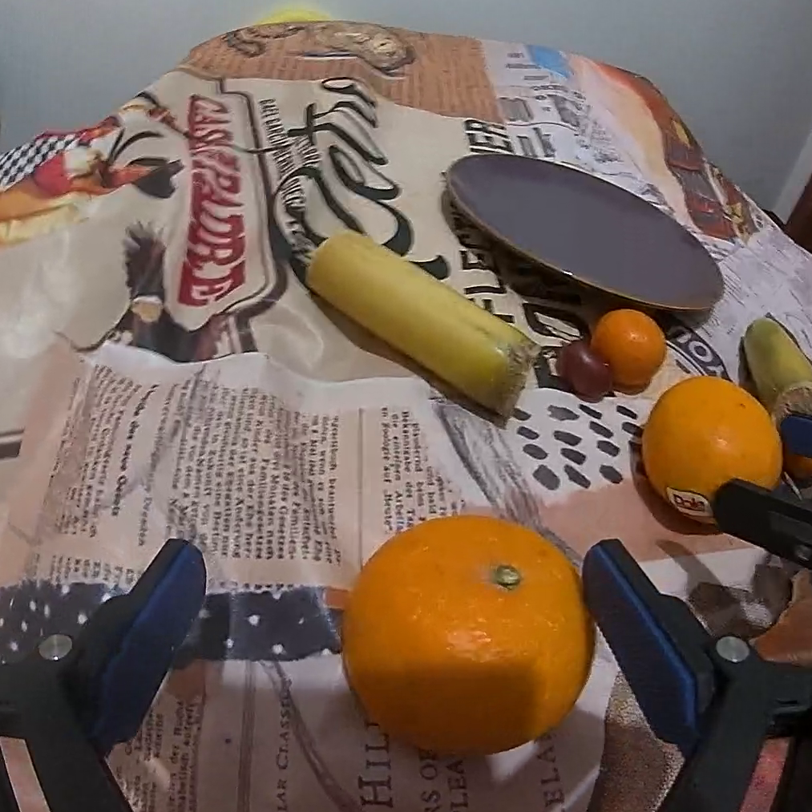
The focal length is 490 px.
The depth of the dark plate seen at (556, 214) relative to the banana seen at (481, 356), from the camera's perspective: farther.
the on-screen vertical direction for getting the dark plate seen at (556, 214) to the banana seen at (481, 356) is down
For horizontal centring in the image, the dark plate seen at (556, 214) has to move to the left.
